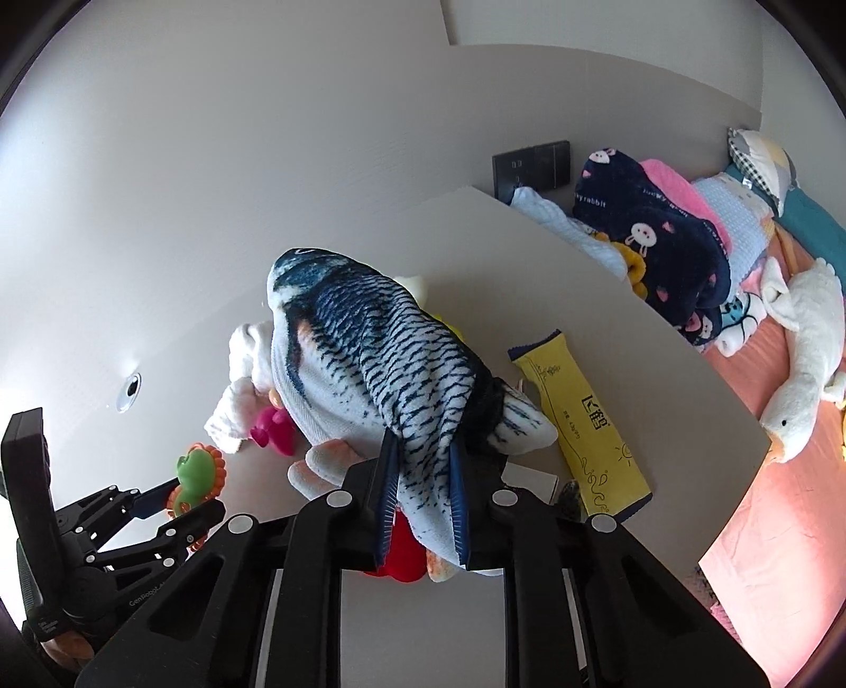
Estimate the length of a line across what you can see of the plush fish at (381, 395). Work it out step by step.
Real size: about 6.2 cm
Opposite edges: (342, 439), (445, 325)
Size in the image = sqrt((445 - 342)^2 + (439 - 325)^2) = 154 px
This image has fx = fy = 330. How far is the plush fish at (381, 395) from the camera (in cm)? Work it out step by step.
Depth = focal length * real size / size in the image = 330 * 6.2 / 154 = 13.3 cm
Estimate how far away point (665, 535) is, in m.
0.148
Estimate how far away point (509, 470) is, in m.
0.177
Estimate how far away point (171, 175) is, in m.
0.234
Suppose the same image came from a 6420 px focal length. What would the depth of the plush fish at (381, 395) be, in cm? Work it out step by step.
Depth = focal length * real size / size in the image = 6420 * 6.2 / 154 = 258.5 cm
